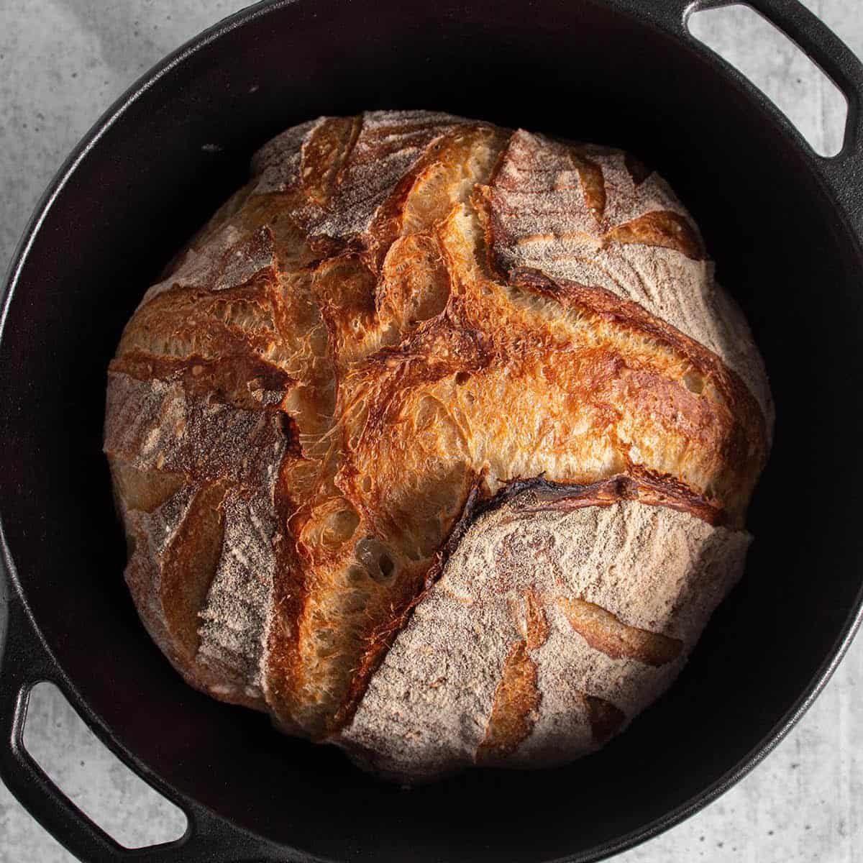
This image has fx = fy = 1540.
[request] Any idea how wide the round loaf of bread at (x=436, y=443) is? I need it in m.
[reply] 0.21m
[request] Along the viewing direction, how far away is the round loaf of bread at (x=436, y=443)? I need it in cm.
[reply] 48cm
